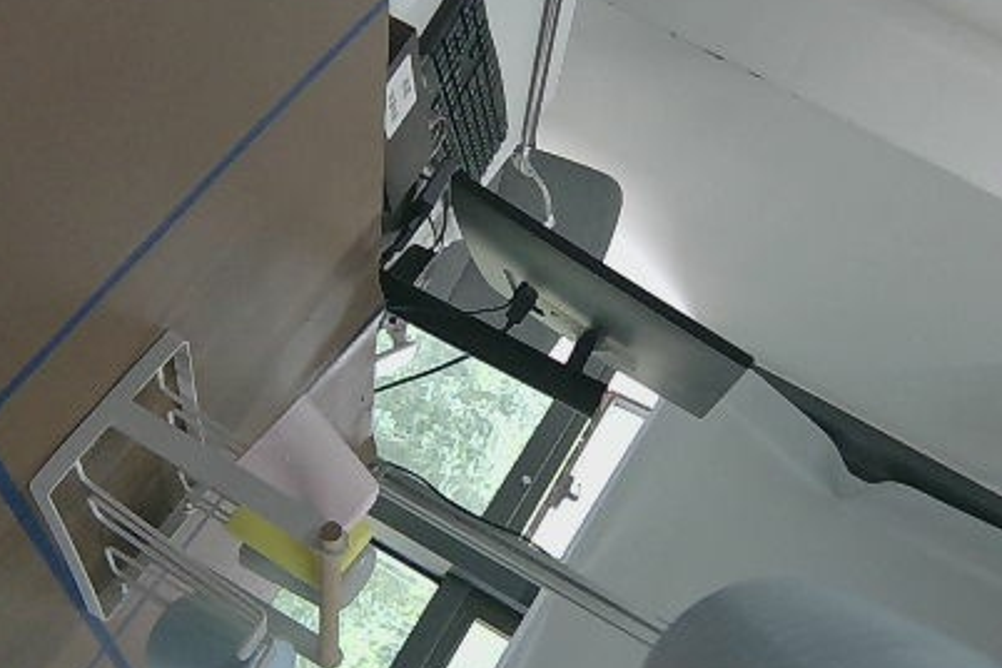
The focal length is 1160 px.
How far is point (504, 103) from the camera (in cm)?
154.4
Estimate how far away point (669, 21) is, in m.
2.381
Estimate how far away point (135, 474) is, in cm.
81.0
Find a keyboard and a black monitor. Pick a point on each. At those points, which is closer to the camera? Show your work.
Keyboard: at (459, 46), depth ≈ 125.1 cm
Black monitor: at (619, 322), depth ≈ 113.3 cm
Depths: 113.3 < 125.1
Answer: black monitor
